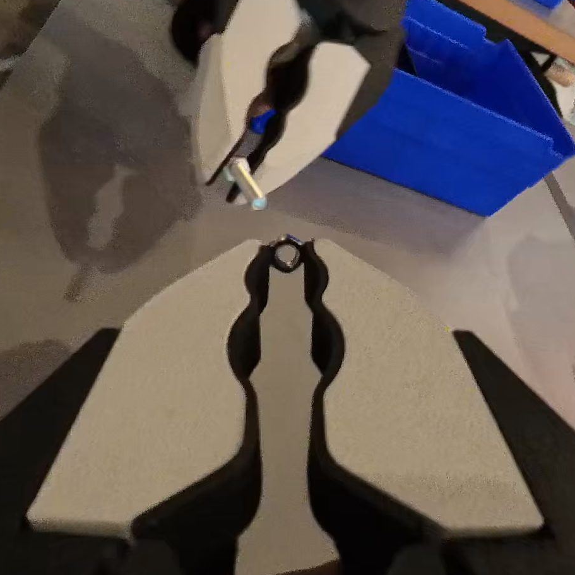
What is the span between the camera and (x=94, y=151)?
0.34 m

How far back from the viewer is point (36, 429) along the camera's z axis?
2.95 inches

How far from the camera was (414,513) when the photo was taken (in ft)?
0.21

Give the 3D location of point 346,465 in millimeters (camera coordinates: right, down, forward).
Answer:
(8, 24, 71)

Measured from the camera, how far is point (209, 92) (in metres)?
0.20

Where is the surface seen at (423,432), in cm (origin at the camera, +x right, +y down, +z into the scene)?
(2.0, 2.1, 7.5)

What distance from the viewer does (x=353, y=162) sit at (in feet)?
1.51

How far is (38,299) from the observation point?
261 millimetres

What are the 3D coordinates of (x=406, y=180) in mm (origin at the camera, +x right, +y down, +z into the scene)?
(111, -103, 481)

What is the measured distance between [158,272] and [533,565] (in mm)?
271

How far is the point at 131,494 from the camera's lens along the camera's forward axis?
0.07 metres

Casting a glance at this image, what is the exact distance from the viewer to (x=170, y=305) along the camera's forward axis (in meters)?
0.10

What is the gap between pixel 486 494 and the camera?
67mm

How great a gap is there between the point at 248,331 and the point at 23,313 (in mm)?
199
